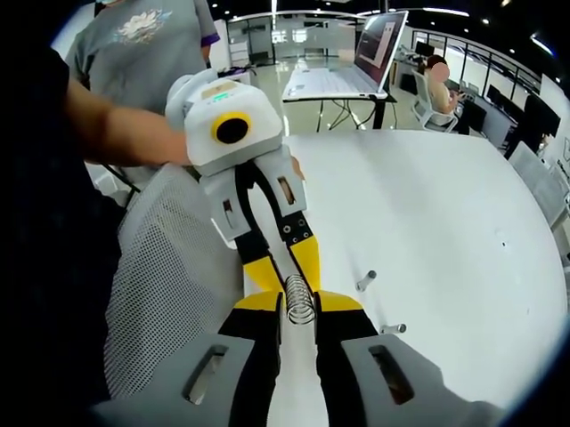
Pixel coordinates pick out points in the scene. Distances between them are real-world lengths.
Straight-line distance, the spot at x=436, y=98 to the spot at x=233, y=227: 212cm.
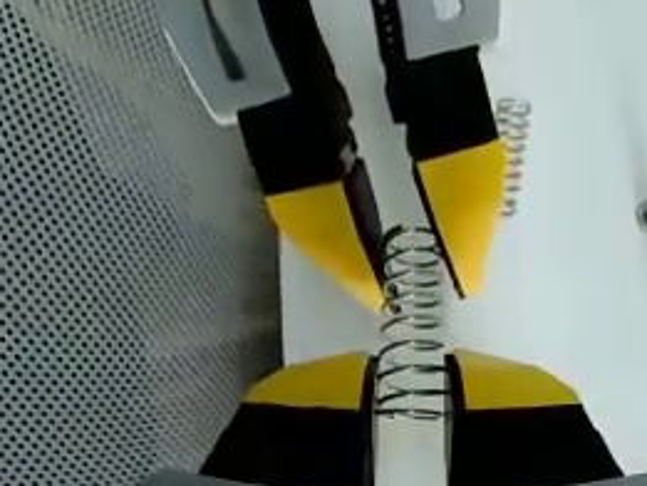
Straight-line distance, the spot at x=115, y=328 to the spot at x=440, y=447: 14cm.
